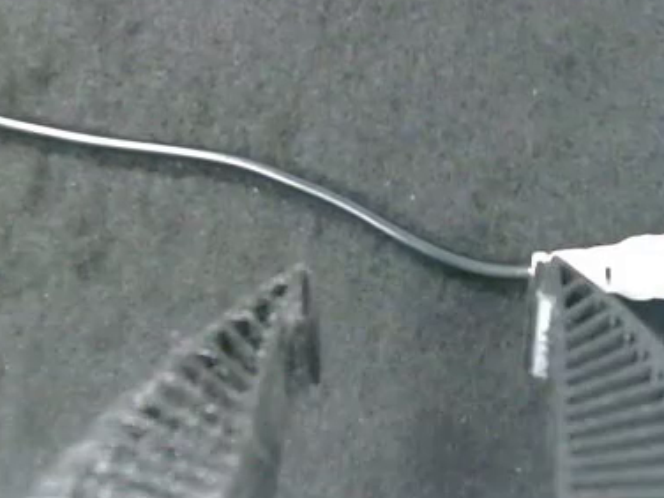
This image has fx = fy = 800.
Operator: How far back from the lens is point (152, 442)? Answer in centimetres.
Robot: 9.5
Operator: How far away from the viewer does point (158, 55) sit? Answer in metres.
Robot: 0.172
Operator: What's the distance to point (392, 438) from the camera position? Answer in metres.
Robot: 0.154
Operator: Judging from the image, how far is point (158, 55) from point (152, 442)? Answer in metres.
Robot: 0.101
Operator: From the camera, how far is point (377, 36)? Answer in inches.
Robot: 6.7
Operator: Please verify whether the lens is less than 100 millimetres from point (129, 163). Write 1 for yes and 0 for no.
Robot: 0
